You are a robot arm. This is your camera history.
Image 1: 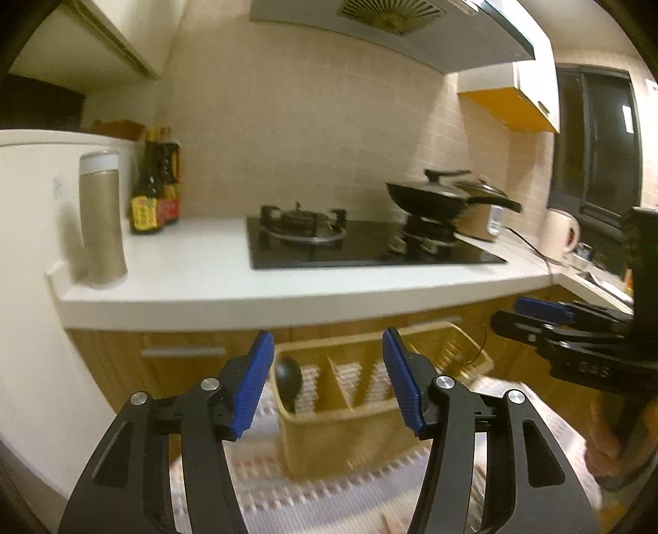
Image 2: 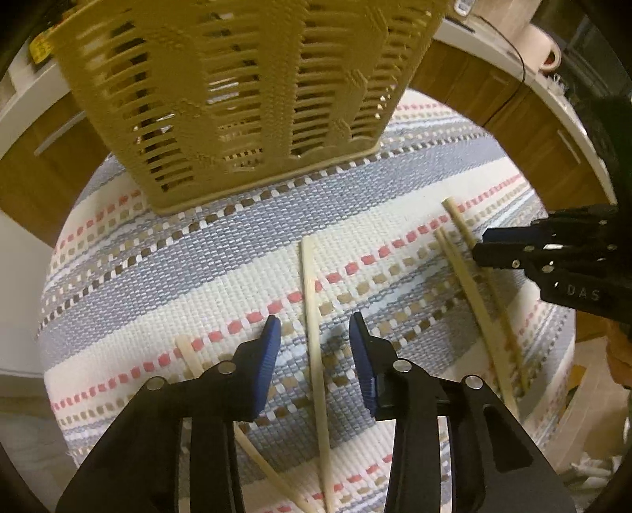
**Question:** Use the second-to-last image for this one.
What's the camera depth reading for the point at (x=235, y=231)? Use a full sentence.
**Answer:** Looking through the camera, the point at (x=235, y=231) is about 612 mm away.

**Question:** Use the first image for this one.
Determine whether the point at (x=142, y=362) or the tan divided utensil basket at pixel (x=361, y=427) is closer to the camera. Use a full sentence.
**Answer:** Between the point at (x=142, y=362) and the tan divided utensil basket at pixel (x=361, y=427), the one closer to the camera is the tan divided utensil basket at pixel (x=361, y=427).

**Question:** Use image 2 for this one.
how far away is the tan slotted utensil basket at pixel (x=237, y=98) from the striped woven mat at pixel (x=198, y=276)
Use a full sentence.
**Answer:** As the crow flies, the striped woven mat at pixel (x=198, y=276) to the tan slotted utensil basket at pixel (x=237, y=98) is 102 mm.

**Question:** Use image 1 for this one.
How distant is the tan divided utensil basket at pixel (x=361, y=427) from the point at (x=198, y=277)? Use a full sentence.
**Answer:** Measured in 3D, the distance from the point at (x=198, y=277) to the tan divided utensil basket at pixel (x=361, y=427) is 316 mm.

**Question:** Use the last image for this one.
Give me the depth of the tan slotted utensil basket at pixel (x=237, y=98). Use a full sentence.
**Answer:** The depth of the tan slotted utensil basket at pixel (x=237, y=98) is 89 mm.

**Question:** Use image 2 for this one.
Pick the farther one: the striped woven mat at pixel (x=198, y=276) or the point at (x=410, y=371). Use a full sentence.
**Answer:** Of the striped woven mat at pixel (x=198, y=276) and the point at (x=410, y=371), the camera is farther from the striped woven mat at pixel (x=198, y=276).

